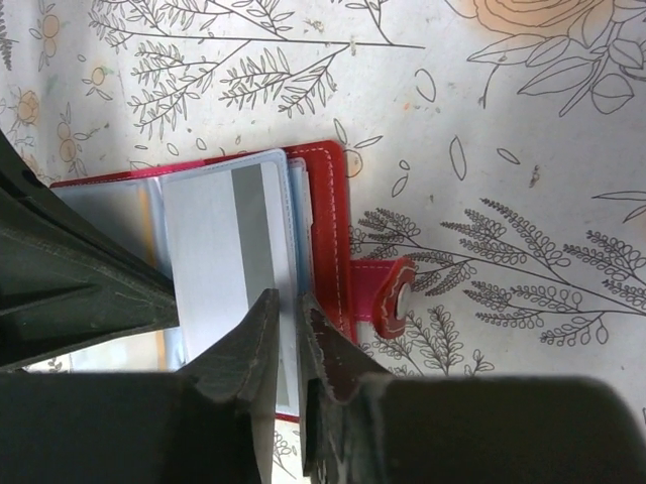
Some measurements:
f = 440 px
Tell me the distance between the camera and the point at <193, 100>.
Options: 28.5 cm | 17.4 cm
17.4 cm
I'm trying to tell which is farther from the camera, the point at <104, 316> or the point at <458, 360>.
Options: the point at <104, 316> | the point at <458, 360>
the point at <104, 316>
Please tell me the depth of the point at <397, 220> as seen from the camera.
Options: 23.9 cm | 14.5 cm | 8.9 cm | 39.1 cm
14.5 cm
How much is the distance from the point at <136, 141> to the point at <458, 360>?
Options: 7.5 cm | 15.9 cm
15.9 cm
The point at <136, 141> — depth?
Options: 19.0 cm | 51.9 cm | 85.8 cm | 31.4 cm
19.0 cm
